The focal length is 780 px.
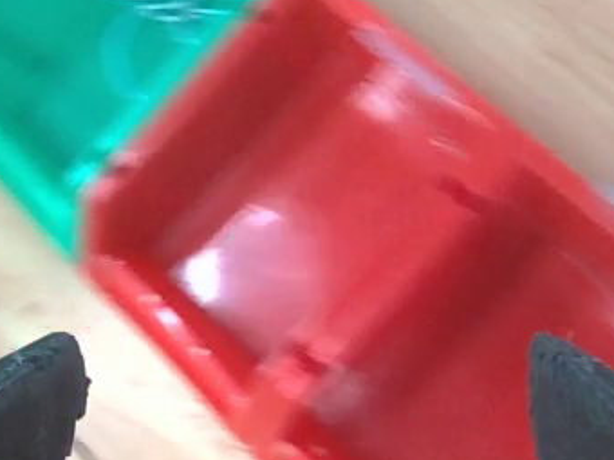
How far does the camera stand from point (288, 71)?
0.374 m

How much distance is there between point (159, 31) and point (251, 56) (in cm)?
10.9

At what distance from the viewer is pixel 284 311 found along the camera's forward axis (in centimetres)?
38.8

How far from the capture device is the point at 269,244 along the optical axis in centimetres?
39.5

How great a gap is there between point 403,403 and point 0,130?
9.69 inches

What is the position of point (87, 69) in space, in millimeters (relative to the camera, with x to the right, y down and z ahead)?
(-121, -88, 436)

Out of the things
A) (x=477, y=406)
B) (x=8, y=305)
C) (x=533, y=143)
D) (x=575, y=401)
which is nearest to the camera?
(x=575, y=401)

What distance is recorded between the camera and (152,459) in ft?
1.287

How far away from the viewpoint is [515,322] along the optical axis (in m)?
0.362

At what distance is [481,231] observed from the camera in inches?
12.34

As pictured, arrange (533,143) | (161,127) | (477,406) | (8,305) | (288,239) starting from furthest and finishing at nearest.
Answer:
(8,305) > (288,239) > (477,406) > (161,127) > (533,143)

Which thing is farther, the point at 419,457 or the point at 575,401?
the point at 419,457

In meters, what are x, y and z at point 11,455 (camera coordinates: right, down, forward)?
(-0.044, 0.034, 0.116)

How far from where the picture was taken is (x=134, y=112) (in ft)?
1.113

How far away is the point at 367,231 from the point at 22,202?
0.567 ft

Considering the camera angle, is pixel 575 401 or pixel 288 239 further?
pixel 288 239

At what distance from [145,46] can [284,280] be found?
152 millimetres

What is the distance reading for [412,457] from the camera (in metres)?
0.361

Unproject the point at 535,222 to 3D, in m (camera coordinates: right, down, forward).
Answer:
(0.107, -0.003, 0.359)

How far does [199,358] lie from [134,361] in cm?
6.8

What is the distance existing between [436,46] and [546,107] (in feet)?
0.210

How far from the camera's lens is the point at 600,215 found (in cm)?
28.6

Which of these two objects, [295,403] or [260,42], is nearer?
[295,403]
